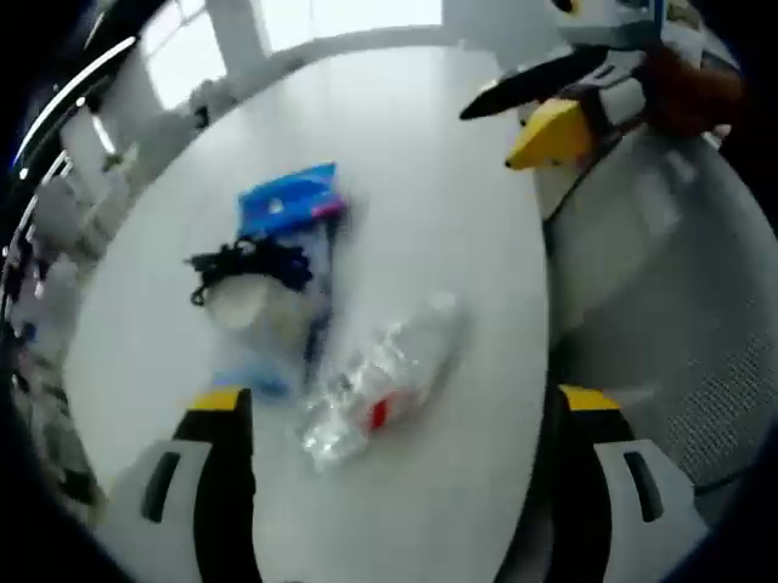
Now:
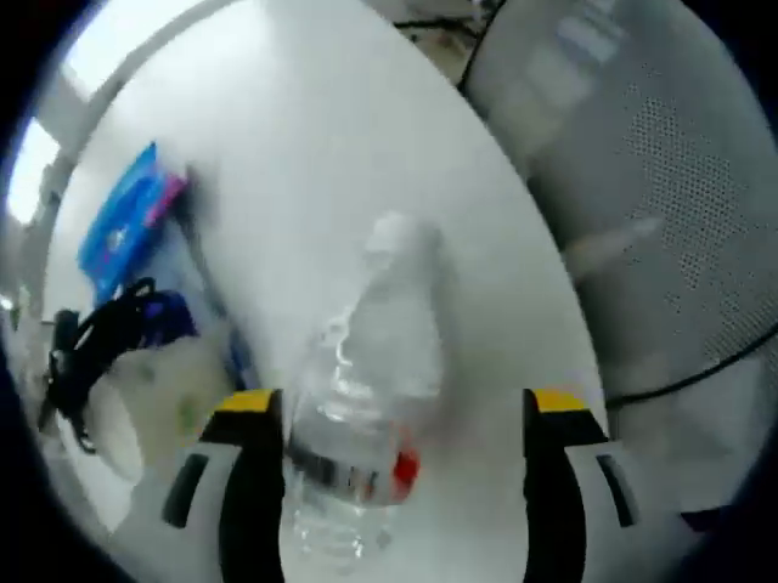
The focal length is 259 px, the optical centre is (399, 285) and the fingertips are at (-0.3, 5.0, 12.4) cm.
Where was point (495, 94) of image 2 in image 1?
[571, 232]
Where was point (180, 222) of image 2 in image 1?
[328, 226]
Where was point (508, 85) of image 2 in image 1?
[584, 229]
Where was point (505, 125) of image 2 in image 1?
[570, 263]
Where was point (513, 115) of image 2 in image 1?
[580, 258]
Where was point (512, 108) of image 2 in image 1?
[580, 252]
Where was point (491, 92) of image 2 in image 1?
[569, 233]
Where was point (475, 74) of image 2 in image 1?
[564, 214]
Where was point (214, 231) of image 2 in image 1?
[348, 244]
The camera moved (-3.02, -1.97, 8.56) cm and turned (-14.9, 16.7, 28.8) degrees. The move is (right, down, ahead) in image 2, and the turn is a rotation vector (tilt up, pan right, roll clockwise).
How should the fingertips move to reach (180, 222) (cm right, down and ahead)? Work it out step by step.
Same point in image 1: (328, 226)
Lens distortion: too large to triangulate
Depth ≈ 14.1 cm
Right of the camera ≈ -16.8 cm
Down from the camera ≈ -4.8 cm
Offset = (right, down, depth) - fingertips = (-16.8, -4.8, 14.1) - (-0.3, 5.0, 12.4) = (-16.5, -9.8, 1.7) cm
Between the fingers? no
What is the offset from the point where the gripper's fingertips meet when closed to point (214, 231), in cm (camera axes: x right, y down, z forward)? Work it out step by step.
Same point in image 1: (348, 244)
Lens distortion: too large to triangulate
Depth ≈ 14.6 cm
Right of the camera ≈ -13.0 cm
Down from the camera ≈ -3.8 cm
Offset = (right, down, depth) - fingertips = (-13.0, -3.8, 14.6) - (-0.3, 5.0, 12.4) = (-12.7, -8.8, 2.2) cm
Between the fingers? no
